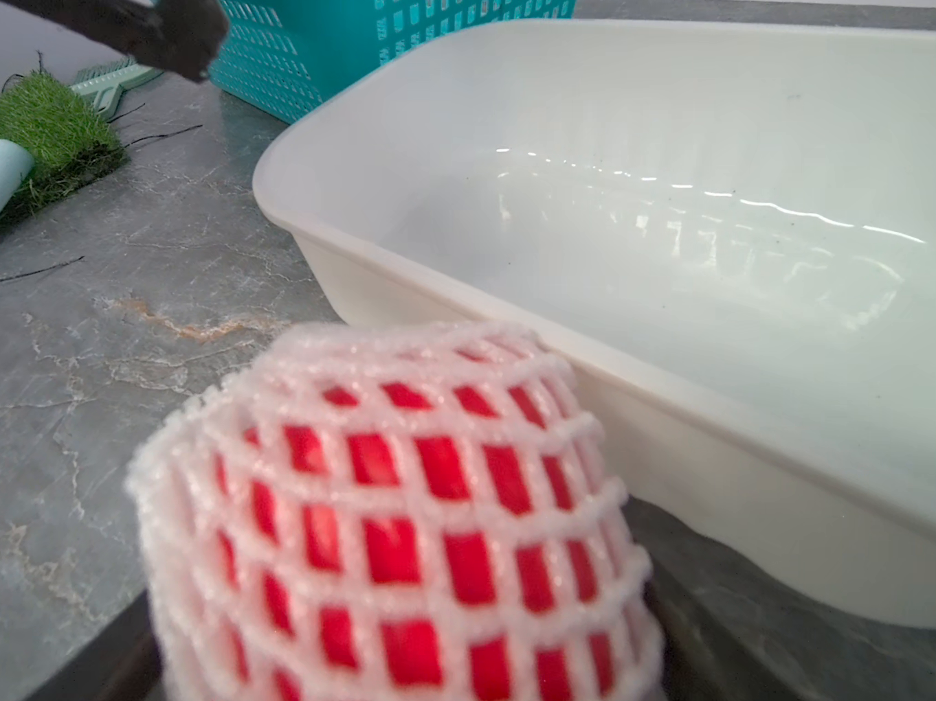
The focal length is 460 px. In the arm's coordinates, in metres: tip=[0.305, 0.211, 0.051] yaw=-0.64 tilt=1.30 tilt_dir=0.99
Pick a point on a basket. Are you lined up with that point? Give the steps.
Basket: pixel (332, 7)
Spot straight below the gripper: (441, 622)
Offset right in the image ≈ -0.026 m
Offset up in the image ≈ 0.201 m
Image right, in the arm's axes = (cos(yaw), sin(yaw)) = (cos(-0.64), sin(-0.64)) = (0.802, -0.597)
Image up, in the arm's axes = (-sin(yaw), cos(yaw)) = (0.597, 0.802)
Move = offset right · image right + offset up · image up = -0.026 · (0.802, -0.597) + 0.201 · (0.597, 0.802) = (0.099, 0.177) m
New position = tip + move = (0.305, 0.211) + (0.099, 0.177) = (0.404, 0.388) m
Length of the move = √(0.099² + 0.177²) = 0.203 m
Lined up (within 0.02 m)? 0.203 ≥ 0.02, so no
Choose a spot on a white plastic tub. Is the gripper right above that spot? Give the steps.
White plastic tub: pixel (762, 213)
Spot straight below the gripper: (441, 622)
Offset right in the image ≈ 0.135 m
Offset up in the image ≈ 0.123 m
Image right, in the arm's axes = (cos(yaw), sin(yaw)) = (cos(-0.64), sin(-0.64)) = (0.802, -0.597)
Image up, in the arm's axes = (-sin(yaw), cos(yaw)) = (0.597, 0.802)
Move = offset right · image right + offset up · image up = 0.135 · (0.802, -0.597) + 0.123 · (0.597, 0.802) = (0.182, 0.018) m
New position = tip + move = (0.305, 0.211) + (0.182, 0.018) = (0.487, 0.229) m
Length of the move = √(0.182² + 0.018²) = 0.183 m
Lined up (within 0.02 m)? 0.183 ≥ 0.02, so no
